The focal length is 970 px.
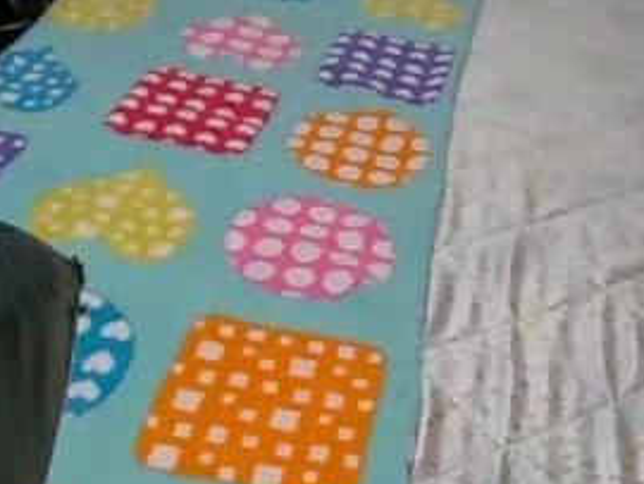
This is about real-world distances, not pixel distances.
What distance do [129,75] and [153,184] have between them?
0.602ft

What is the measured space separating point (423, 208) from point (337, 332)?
0.584 feet

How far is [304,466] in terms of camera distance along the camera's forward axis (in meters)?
0.57

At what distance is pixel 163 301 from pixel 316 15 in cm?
50.5

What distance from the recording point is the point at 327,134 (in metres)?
0.88

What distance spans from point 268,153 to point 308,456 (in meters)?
0.33

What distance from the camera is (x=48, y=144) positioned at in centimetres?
81.4

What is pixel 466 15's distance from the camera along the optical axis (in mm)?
1125

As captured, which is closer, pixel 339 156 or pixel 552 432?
pixel 552 432

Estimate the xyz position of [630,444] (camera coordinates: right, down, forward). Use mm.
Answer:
(195, 128, 618)

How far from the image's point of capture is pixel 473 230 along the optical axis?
790mm

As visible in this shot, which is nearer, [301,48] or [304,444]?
[304,444]

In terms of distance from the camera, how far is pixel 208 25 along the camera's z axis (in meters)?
1.02

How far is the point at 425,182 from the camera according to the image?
0.84 meters

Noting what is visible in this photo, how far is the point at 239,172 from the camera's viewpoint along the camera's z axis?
2.659ft

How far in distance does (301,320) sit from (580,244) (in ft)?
0.84

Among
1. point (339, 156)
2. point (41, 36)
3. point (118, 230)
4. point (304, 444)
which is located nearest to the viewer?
point (304, 444)

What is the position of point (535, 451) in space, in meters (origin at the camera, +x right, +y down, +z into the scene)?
(0.131, 0.129, 0.603)

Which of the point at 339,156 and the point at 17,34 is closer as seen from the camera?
the point at 339,156

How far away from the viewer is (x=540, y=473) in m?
0.59

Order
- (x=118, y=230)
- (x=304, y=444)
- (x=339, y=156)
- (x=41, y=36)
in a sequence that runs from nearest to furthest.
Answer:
(x=304, y=444) → (x=118, y=230) → (x=339, y=156) → (x=41, y=36)

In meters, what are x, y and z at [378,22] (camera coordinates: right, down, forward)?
(0.062, -0.243, 1.082)

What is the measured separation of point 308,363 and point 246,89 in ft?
1.21
